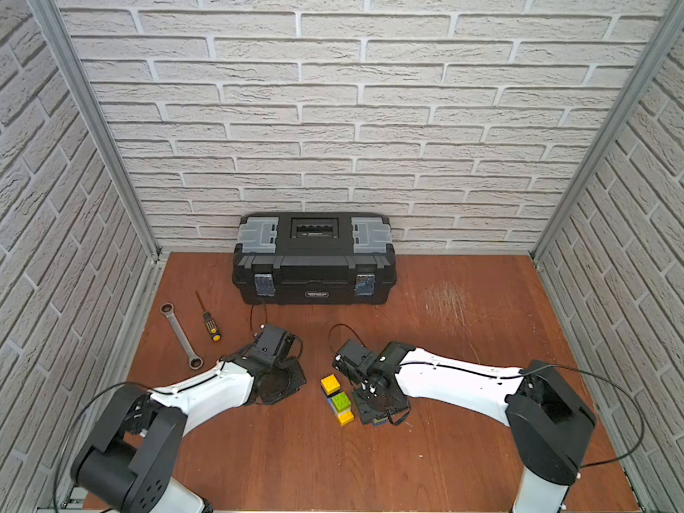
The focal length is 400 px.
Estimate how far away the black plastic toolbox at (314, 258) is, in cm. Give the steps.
Edge pixels: (314, 212), (314, 304)
True size: about 24.3 cm
Size in pixels = 304 - 212 = 92 px
Depth = focal length * true size / size in pixels = 400 * 24.3 / 92 = 105.7 cm
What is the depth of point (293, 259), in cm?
97.1
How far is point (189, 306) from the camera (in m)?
1.099
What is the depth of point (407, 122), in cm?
95.5
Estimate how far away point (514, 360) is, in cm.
100.8
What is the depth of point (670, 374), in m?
0.785
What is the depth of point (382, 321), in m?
1.073
